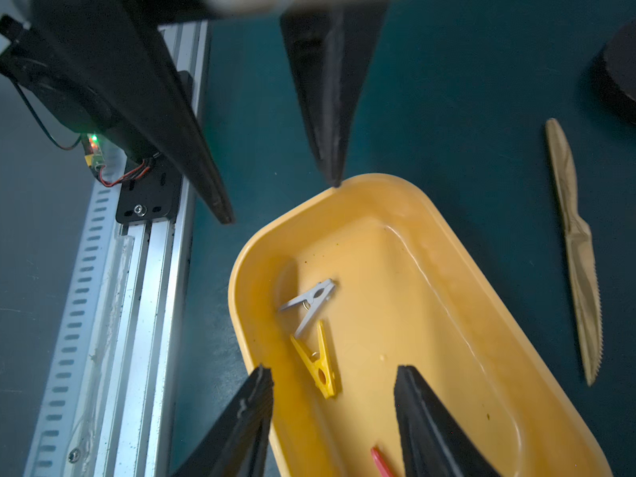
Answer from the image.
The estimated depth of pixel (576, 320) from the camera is 215 mm.
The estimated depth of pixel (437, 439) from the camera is 58 mm.
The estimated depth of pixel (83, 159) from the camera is 367 mm.
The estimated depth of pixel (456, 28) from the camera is 332 mm.
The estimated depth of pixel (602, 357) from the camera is 206 mm.
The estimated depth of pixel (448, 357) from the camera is 221 mm.
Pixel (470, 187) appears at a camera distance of 266 mm.
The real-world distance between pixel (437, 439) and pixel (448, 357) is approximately 190 mm.
